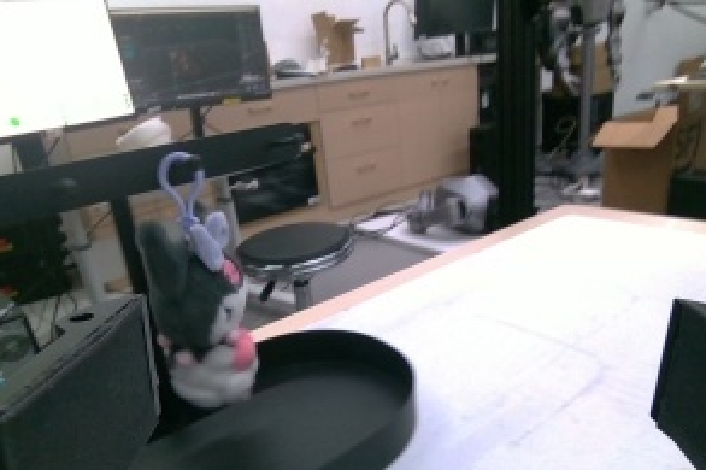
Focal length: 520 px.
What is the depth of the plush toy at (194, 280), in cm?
34.5
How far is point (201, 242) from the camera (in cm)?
31.5
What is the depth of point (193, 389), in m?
0.351
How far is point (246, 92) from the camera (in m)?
1.980
